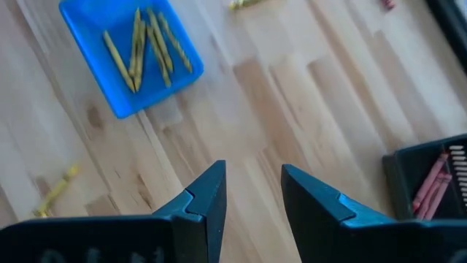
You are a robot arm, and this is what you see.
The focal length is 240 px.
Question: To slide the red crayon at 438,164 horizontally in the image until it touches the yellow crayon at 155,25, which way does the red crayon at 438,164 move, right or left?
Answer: Left

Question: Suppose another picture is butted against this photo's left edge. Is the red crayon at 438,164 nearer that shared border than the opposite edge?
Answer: No

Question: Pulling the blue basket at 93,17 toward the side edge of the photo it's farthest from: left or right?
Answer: Right

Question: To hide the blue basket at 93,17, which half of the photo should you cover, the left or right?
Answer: Left

